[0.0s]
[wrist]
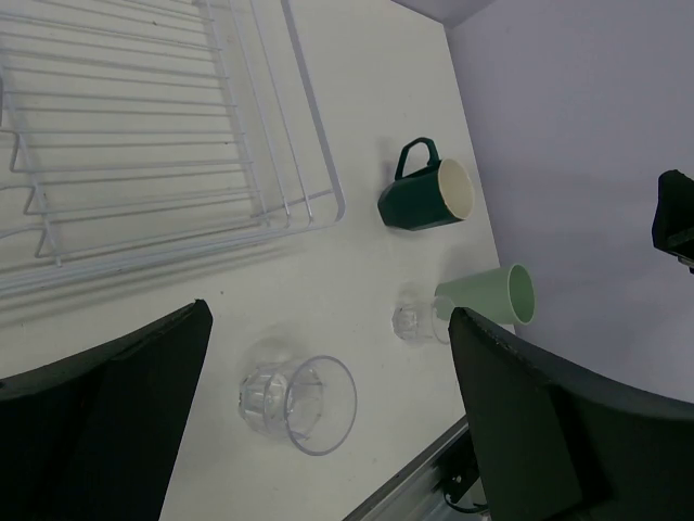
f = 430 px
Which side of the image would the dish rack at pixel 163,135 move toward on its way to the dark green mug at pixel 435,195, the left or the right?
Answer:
Right.
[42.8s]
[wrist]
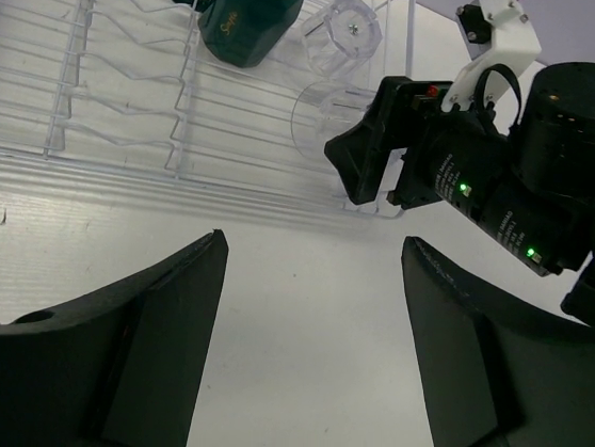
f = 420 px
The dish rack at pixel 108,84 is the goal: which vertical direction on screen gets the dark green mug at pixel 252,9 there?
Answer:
Down.
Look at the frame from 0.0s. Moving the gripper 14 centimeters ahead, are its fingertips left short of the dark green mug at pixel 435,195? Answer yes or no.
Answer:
Yes.
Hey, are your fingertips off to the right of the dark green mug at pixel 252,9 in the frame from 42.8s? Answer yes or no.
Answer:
Yes.
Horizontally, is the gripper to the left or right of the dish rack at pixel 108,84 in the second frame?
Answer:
Right.
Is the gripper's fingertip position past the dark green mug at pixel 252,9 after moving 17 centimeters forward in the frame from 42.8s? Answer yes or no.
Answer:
No.
